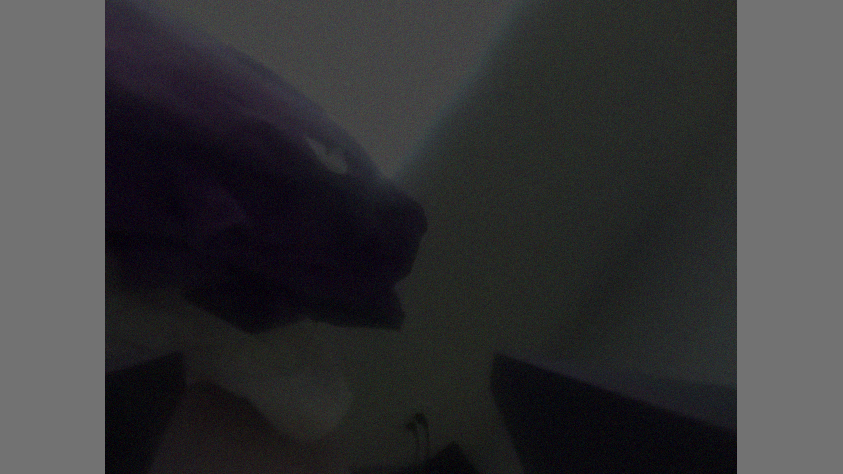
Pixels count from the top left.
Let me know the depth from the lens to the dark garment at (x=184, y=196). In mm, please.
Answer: 216 millimeters
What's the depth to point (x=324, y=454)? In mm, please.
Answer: 282 millimeters
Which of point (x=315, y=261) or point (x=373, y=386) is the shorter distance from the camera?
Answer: Point (x=315, y=261)
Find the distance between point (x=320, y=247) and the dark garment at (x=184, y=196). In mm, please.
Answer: 95 millimeters
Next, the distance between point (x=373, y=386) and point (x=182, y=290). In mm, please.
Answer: 969 millimeters
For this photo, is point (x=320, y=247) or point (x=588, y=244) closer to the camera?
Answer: Point (x=320, y=247)
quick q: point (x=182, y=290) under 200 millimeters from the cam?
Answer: No
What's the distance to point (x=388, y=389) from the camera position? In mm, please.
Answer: 1197 millimeters
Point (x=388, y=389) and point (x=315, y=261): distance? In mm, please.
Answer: 975 millimeters
